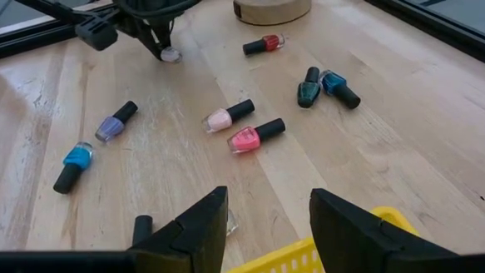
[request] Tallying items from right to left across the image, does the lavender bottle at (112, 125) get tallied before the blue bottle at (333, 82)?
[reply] No.
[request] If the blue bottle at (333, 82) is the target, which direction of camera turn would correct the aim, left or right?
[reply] Right.
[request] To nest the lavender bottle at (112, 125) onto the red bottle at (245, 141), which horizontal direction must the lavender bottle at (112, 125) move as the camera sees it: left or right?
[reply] Right.
